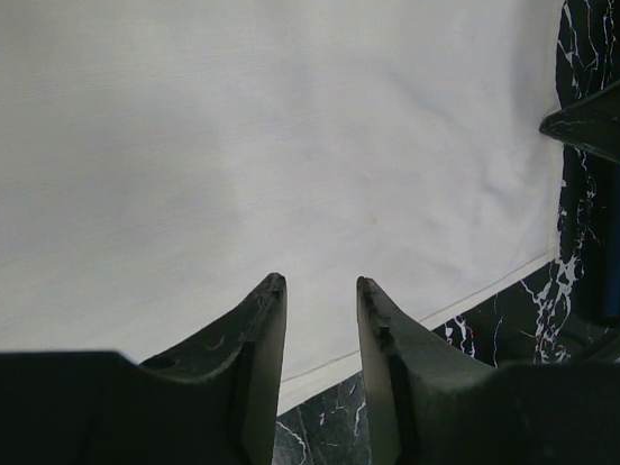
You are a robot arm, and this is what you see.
- the surface at (256, 172) camera range (mm): 234
- far object the surface at (307, 310) vs the surface at (528, 194): surface at (528, 194)
- depth to the surface at (16, 46) (mm): 179
- the surface at (256, 172) → the surface at (528, 194) length (mm): 224
- lens-to-surface at (511, 144) distance (mm): 315
- front-most of the surface at (61, 47), the surface at (175, 154): surface at (61, 47)
